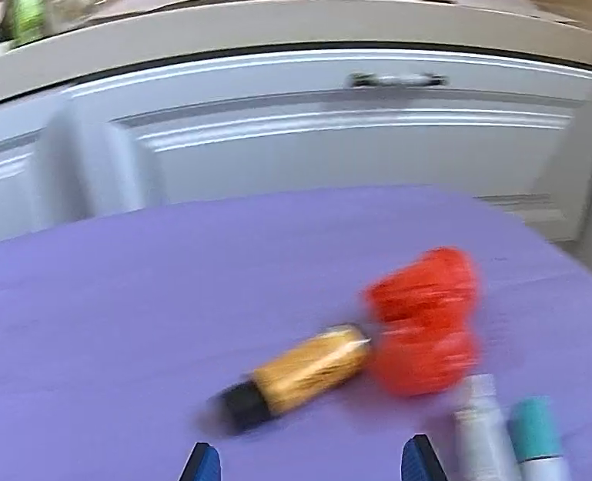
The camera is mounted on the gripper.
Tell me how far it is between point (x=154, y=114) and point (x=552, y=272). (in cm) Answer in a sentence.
Measured in 3D, the distance from point (x=154, y=114) to point (x=552, y=272) is 44.4 cm.
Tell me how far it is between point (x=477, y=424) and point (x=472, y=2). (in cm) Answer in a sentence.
Measured in 3D, the distance from point (x=477, y=424) to point (x=472, y=2) is 61.6 cm.
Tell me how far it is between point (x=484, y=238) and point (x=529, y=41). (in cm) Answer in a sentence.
Measured in 3D, the distance from point (x=484, y=238) to point (x=529, y=41) is 44.2 cm.
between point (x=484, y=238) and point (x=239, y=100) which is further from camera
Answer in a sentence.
Between point (x=484, y=238) and point (x=239, y=100), the more distant from the lens is point (x=239, y=100).
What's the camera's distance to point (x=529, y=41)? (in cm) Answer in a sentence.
Looking through the camera, point (x=529, y=41) is about 59.2 cm away.
